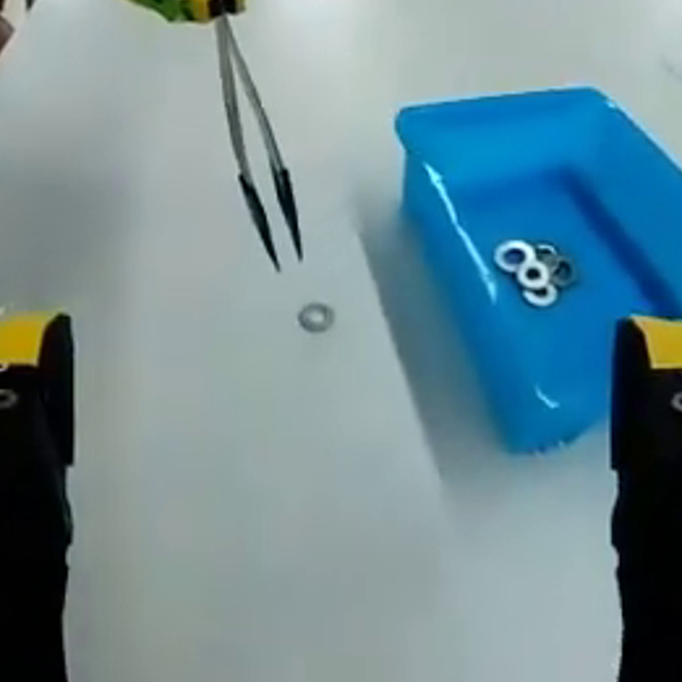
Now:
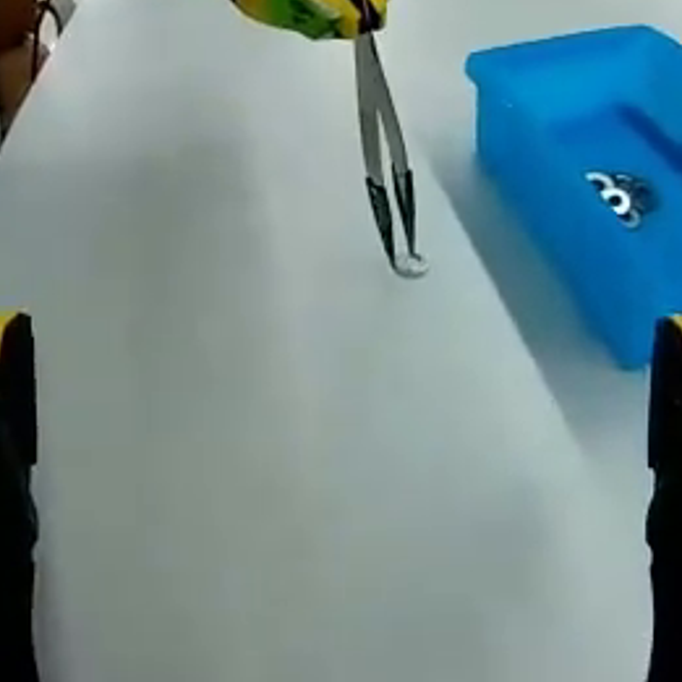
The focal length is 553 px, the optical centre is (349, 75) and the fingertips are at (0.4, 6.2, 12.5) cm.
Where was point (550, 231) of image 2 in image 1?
[459, 303]
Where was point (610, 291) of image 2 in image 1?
[506, 378]
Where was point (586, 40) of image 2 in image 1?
[527, 101]
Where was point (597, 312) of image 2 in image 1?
[495, 394]
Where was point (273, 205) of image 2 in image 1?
[189, 227]
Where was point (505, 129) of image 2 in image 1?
[427, 190]
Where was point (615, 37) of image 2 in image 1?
[558, 99]
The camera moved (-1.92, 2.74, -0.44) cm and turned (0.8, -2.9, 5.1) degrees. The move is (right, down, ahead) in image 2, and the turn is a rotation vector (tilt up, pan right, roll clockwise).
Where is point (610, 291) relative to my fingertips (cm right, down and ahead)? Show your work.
In image 1: (506, 378)
Lens distortion: too large to triangulate
Depth ≈ 16.7 cm
Right of the camera ≈ 9.1 cm
Down from the camera ≈ 7.6 cm
From the fingertips = (right, down, depth) - fingertips = (9.1, 7.6, 16.7) - (0.4, 6.2, 12.5) = (8.7, 1.4, 4.2) cm
Would closing now pinch that exact spot? no
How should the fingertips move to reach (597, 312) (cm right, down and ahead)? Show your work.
In image 1: (495, 394)
Lens distortion: too large to triangulate
Depth ≈ 17.8 cm
Right of the camera ≈ 9.3 cm
Down from the camera ≈ 8.9 cm
From the fingertips = (right, down, depth) - fingertips = (9.3, 8.9, 17.8) - (0.4, 6.2, 12.5) = (8.9, 2.7, 5.3) cm
Would closing now pinch that exact spot? no
